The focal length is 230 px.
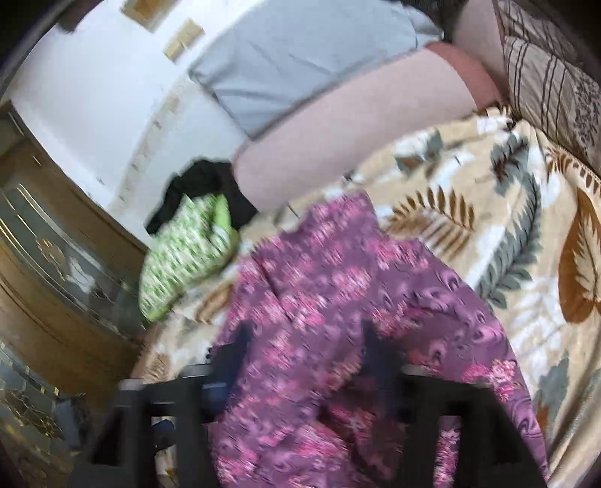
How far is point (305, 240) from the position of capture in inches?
16.78

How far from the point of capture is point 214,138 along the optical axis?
0.672m

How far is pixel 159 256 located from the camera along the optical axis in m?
0.593

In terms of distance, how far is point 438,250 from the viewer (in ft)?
0.847

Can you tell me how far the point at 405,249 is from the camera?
0.819 ft

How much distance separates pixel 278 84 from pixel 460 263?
21.56 inches

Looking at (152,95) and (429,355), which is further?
(152,95)

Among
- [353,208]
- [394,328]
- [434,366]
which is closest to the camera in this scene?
[434,366]

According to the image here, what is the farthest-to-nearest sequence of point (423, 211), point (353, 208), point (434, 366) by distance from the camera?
point (353, 208), point (423, 211), point (434, 366)

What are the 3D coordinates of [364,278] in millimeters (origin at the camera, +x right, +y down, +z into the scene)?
(81, 18, 290)

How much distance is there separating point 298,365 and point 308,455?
11.0cm

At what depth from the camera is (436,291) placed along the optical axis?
0.656ft

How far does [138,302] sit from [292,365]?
1.121m

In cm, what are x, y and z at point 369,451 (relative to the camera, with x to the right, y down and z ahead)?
(6.5, 17.7, 15.9)

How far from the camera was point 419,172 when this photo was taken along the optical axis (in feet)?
1.166

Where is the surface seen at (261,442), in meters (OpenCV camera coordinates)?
(-0.048, 0.219, 0.222)

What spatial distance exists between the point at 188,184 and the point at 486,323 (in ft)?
2.401

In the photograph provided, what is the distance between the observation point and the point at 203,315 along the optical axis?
546mm

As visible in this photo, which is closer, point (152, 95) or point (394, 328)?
point (394, 328)

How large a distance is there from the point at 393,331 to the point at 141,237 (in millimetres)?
1307

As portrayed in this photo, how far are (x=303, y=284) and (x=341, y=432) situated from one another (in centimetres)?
23.2

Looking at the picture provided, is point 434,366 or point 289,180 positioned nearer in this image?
point 434,366

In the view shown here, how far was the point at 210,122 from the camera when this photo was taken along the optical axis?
0.629 m
